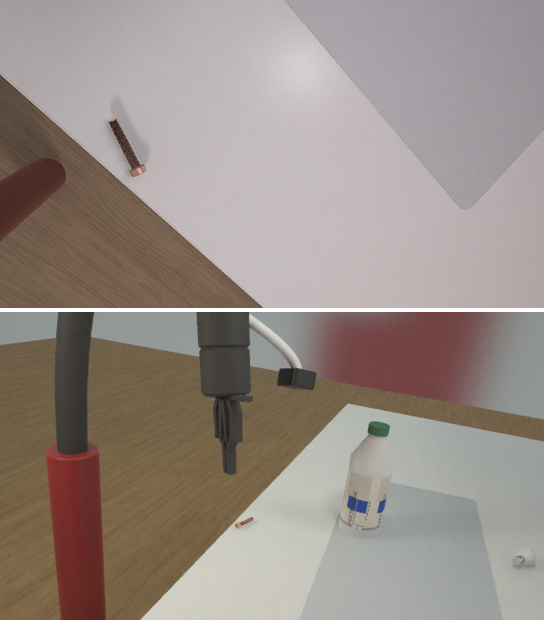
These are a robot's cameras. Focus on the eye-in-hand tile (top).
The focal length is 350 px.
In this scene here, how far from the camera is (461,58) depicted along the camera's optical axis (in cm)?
24.9

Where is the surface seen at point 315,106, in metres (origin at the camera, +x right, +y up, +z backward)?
(0.028, 0.031, -0.230)

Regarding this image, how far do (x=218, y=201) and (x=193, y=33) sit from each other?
105 mm

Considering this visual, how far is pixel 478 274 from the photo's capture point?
29.6 centimetres

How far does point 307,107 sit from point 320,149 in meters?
0.030

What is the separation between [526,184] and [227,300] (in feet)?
3.179

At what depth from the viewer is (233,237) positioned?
0.769 feet

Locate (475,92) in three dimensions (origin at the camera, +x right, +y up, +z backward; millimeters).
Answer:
(149, 45, -258)

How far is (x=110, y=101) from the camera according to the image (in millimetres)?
199

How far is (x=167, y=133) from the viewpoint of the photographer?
21.0cm

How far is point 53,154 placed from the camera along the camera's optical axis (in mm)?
882

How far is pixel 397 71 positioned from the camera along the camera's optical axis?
23.9 cm

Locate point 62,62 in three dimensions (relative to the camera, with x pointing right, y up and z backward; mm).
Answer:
(-114, 50, -189)

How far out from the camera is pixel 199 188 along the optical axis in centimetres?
22.2

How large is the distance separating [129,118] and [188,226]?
0.253 feet

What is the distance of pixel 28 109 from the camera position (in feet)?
2.784
